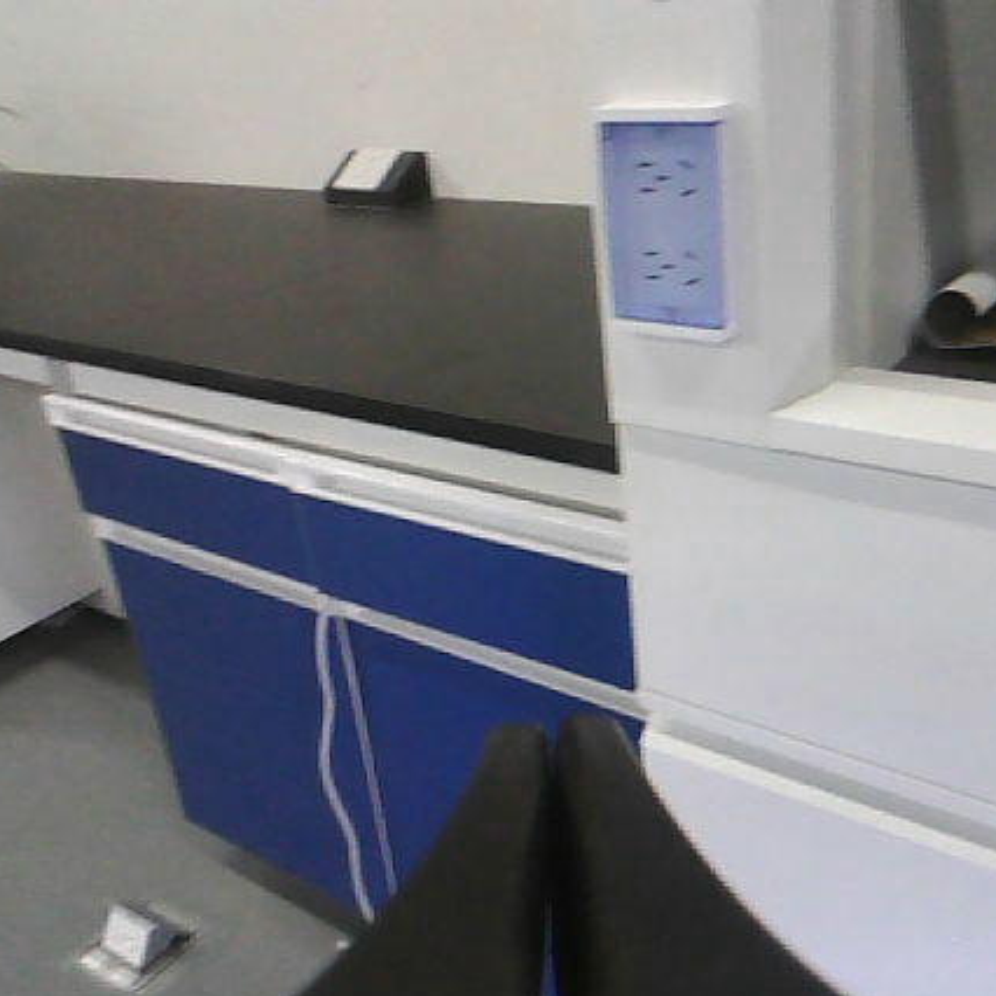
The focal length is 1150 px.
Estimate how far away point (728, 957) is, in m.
0.075
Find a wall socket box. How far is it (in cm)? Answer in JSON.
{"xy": [662, 153], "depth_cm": 55.8}
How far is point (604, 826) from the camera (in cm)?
9.3
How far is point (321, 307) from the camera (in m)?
1.209
